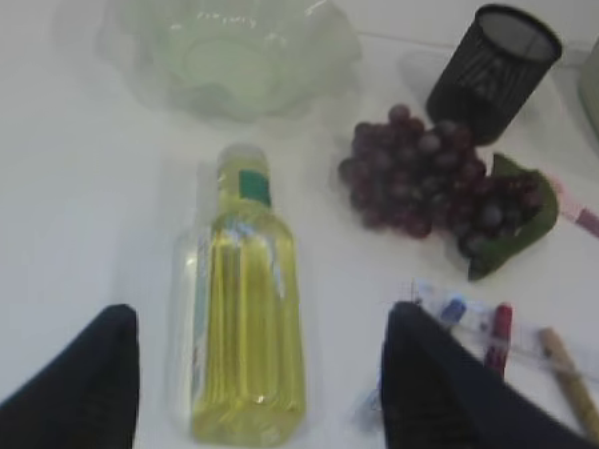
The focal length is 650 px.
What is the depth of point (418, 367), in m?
0.097
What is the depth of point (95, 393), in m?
0.091
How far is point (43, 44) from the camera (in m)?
0.572
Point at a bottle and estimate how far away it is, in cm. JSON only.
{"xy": [246, 356], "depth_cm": 36.3}
